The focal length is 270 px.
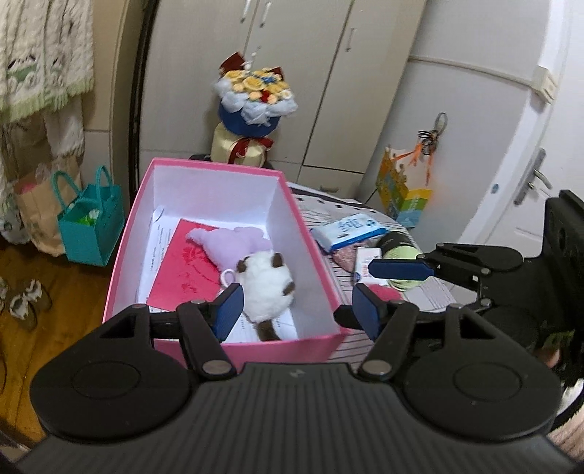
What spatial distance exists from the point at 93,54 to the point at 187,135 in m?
0.573

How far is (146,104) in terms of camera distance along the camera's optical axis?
2.756 ft

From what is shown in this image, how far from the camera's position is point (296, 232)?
0.350 metres

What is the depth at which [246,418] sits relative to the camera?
4.2cm

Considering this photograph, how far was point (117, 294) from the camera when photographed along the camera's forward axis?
19.6 centimetres

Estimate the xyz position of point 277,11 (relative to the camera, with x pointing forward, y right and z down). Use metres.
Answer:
(0.770, -0.062, -0.776)

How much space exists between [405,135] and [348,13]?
581 millimetres

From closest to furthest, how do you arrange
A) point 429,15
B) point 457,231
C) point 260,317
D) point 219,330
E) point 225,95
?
point 219,330 → point 260,317 → point 225,95 → point 457,231 → point 429,15

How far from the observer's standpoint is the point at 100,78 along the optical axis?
2.560 feet

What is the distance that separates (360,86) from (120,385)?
4.010ft

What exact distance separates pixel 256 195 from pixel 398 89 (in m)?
1.087

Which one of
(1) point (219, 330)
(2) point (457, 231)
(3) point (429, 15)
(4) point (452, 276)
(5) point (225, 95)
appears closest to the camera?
(1) point (219, 330)

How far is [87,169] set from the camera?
99.2cm

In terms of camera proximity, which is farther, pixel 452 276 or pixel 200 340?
pixel 452 276

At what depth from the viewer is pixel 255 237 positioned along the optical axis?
0.416 metres

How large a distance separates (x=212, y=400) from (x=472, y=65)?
3.615 ft

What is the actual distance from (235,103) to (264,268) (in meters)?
0.568

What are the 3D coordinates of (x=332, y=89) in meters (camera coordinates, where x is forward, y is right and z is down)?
(1.023, 0.155, -0.558)

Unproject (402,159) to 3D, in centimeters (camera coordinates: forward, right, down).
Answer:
(93.0, 39.5, -23.9)

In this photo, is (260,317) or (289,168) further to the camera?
(289,168)

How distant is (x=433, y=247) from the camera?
2.911ft

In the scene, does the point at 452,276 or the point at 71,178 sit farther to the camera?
the point at 71,178

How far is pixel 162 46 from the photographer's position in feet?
2.390
